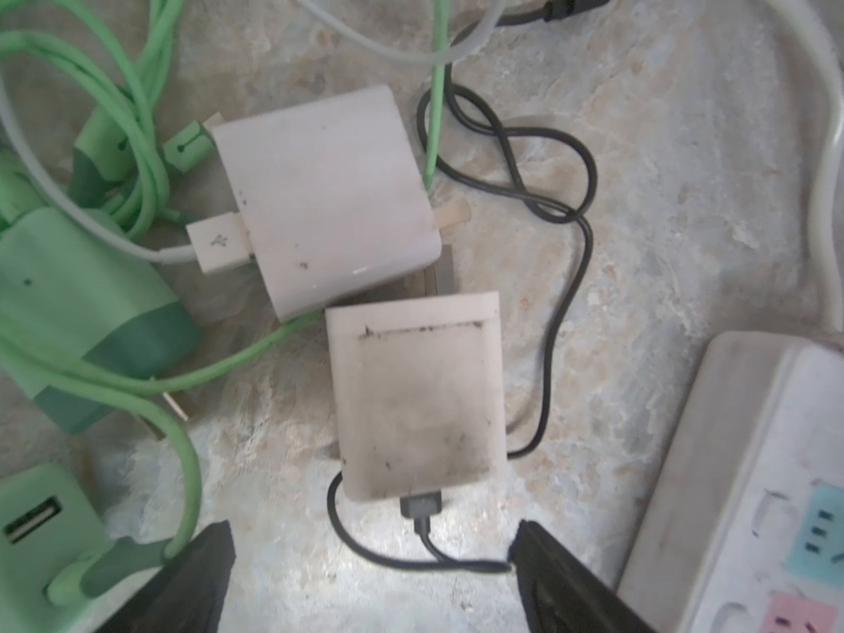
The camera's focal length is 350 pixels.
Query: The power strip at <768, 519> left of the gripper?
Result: No
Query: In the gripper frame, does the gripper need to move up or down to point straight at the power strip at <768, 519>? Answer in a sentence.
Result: Move the gripper down.
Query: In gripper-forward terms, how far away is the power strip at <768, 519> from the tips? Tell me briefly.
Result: Roughly 1.0 inches.
